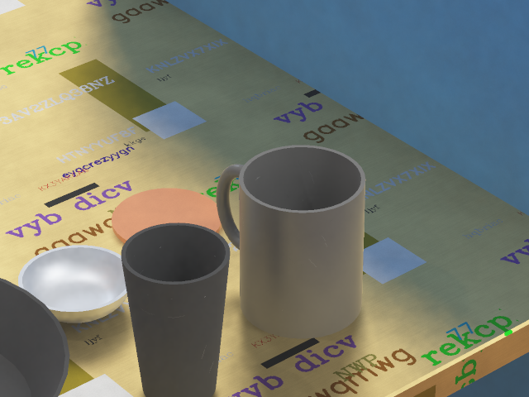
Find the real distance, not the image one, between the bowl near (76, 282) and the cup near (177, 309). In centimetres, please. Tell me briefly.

The real-world distance between the bowl near (76, 282) and the cup near (177, 309) is approximately 19cm.

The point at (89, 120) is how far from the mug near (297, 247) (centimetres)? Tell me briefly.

The distance from the mug near (297, 247) to the point at (89, 120) is 35cm.

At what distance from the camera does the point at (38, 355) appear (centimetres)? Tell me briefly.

The z-distance from the camera to the point at (38, 355) is 148cm.

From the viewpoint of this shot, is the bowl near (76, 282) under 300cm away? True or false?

True.

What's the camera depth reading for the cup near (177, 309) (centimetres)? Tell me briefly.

From the viewpoint of this photo, the cup near (177, 309) is 141cm away.

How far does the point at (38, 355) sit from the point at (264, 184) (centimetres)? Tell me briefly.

The distance separating the point at (264, 184) and the point at (38, 355) is roughly 21cm.

